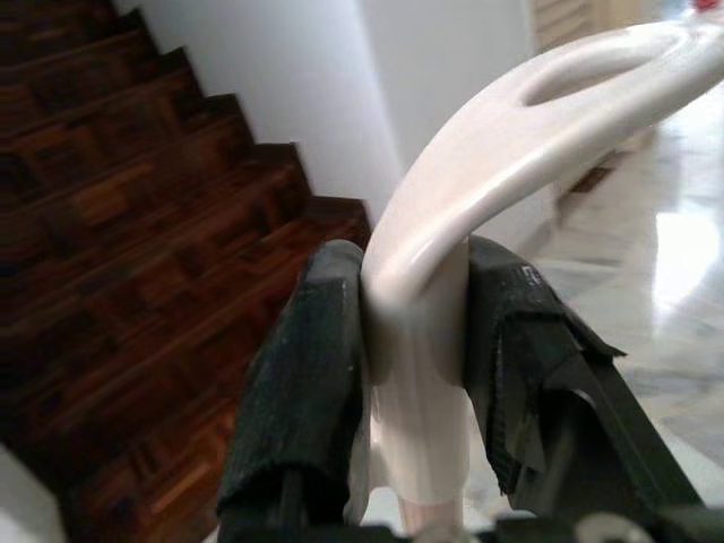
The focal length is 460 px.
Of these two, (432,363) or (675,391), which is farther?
(675,391)

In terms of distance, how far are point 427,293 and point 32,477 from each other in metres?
1.004

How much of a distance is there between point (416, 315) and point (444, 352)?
11 mm

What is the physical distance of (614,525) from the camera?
0.083 metres

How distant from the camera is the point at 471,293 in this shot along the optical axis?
0.075 m

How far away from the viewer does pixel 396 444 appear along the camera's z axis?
0.095 meters

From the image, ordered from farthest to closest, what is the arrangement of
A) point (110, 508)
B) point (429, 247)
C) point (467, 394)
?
1. point (110, 508)
2. point (467, 394)
3. point (429, 247)

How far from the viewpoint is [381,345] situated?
0.078m

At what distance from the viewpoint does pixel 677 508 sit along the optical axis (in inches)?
3.10

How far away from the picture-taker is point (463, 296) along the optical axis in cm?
7.4

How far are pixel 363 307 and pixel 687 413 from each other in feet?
3.289

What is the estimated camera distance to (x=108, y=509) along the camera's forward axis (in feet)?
2.723

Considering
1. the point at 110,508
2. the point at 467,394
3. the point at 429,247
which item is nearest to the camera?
the point at 429,247

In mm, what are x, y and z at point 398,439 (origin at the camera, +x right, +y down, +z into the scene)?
(8, 36, 95)

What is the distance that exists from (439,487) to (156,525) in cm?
88.6

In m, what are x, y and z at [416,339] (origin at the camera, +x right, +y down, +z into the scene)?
(0.009, 0.012, 0.076)

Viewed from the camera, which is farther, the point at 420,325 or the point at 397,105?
the point at 397,105

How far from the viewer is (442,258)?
67mm

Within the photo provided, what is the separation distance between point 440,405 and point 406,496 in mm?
30

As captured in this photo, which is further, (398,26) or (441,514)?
(398,26)

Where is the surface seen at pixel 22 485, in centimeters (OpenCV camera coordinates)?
(-55.9, 36.4, 75.7)

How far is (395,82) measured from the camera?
87.8 cm

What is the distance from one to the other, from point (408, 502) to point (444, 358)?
46 mm
